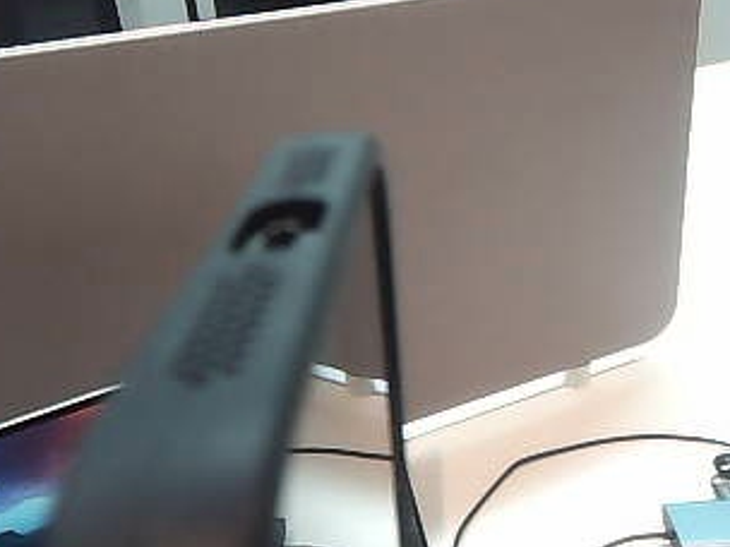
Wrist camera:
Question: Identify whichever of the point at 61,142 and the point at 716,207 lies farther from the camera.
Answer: The point at 716,207.

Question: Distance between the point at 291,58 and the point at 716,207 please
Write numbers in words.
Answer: Seventy-four centimetres.

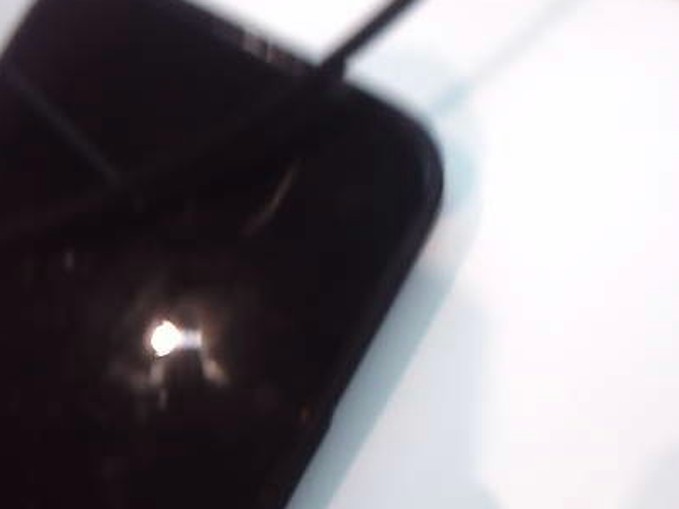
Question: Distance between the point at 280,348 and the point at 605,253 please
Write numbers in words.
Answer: Six centimetres.

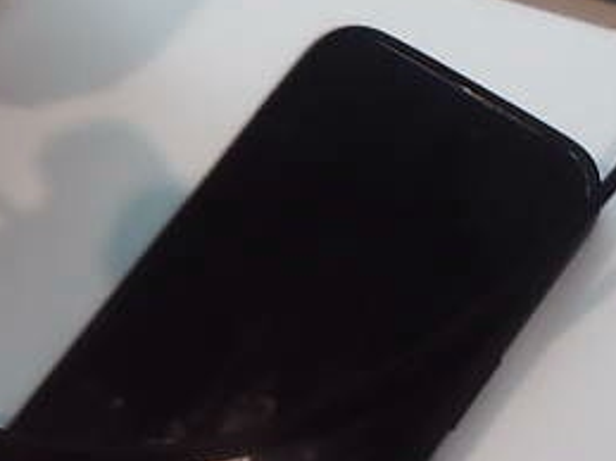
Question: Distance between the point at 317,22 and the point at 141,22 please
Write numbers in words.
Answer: Five centimetres.

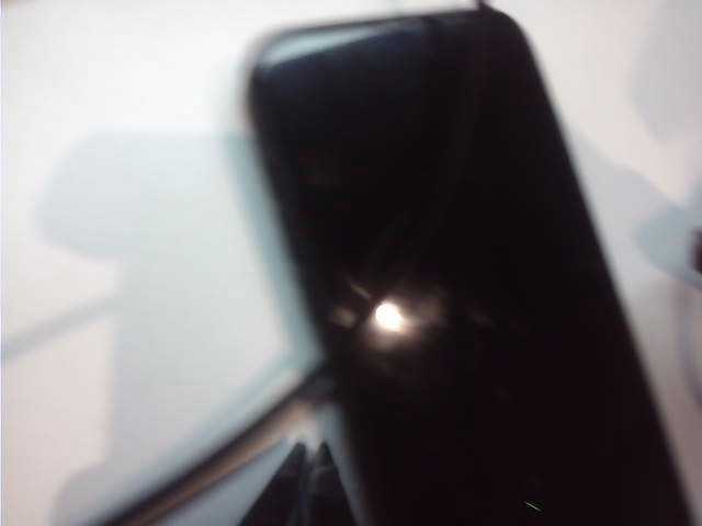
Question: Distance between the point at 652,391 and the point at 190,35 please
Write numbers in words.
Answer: Fifteen centimetres.

